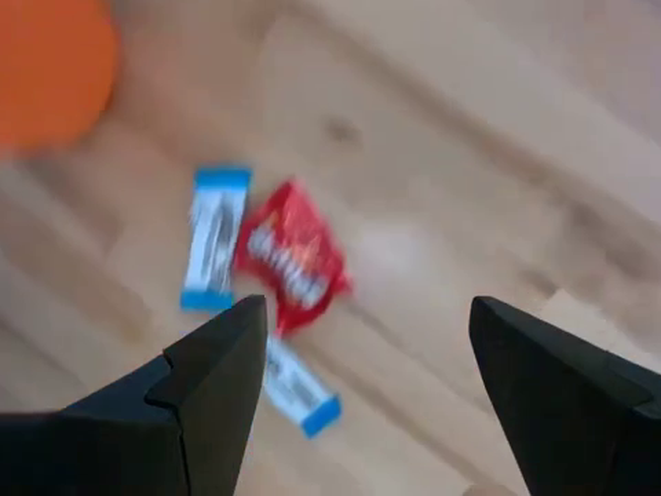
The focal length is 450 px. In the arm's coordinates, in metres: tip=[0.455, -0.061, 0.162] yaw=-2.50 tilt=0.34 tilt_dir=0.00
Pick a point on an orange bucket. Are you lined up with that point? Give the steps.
Orange bucket: at (8, 61)
Where the gripper would land: (433, 235)
Error right in the picture ~ -0.171 m
Error up in the picture ~ 0.082 m
Picture right, in the arm's axes = (cos(yaw), sin(yaw)) = (cos(-2.50), sin(-2.50)) = (-0.801, -0.598)
Picture up, in the arm's axes = (-sin(yaw), cos(yaw)) = (0.598, -0.801)
Move = error right * picture right + error up * picture up = -0.171 * (-0.801, -0.598) + 0.082 * (0.598, -0.801) = (0.186, 0.037) m
New position = tip + move = (0.455, -0.061) + (0.186, 0.037) = (0.641, -0.024) m
Length of the move = sqrt(0.186**2 + 0.037**2) = 0.190 m
Lined up (within 0.02 m)? 0.190 >= 0.02, so no
